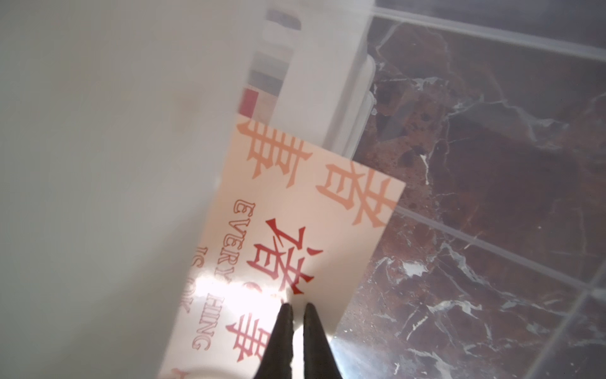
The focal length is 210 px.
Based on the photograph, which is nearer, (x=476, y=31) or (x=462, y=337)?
(x=476, y=31)

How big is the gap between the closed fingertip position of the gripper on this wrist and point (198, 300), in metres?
0.06

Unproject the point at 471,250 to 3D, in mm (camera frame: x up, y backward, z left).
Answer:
(-51, -192, -158)

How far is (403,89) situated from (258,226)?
186mm

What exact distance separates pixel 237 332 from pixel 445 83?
0.24 metres

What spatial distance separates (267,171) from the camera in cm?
9.8

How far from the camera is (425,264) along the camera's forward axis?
20.5 cm

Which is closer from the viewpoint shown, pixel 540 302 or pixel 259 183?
pixel 259 183

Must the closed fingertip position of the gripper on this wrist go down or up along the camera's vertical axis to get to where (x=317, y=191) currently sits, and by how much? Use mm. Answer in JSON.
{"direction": "up", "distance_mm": 50}

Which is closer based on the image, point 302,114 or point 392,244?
point 302,114

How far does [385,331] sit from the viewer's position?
0.22 meters

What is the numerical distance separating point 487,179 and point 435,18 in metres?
0.14

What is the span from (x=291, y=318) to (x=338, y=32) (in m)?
0.11

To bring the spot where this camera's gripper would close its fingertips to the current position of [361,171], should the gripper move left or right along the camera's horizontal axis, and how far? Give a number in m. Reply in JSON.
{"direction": "right", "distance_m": 0.025}

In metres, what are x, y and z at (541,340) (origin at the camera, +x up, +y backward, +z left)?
(-0.118, -0.180, -0.208)

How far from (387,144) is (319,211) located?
0.15m

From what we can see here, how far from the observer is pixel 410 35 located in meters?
0.20

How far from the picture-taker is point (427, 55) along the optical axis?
0.628 ft

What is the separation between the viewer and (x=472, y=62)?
0.18 m

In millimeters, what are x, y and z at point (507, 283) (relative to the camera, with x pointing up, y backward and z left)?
(-75, -185, -184)

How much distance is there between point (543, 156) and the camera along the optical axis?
0.17 metres

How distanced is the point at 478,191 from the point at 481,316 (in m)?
0.11

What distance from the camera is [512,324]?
0.609 feet

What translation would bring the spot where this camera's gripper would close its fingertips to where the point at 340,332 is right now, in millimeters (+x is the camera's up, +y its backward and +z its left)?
(-98, -145, -49)

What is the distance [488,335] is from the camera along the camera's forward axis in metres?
0.19
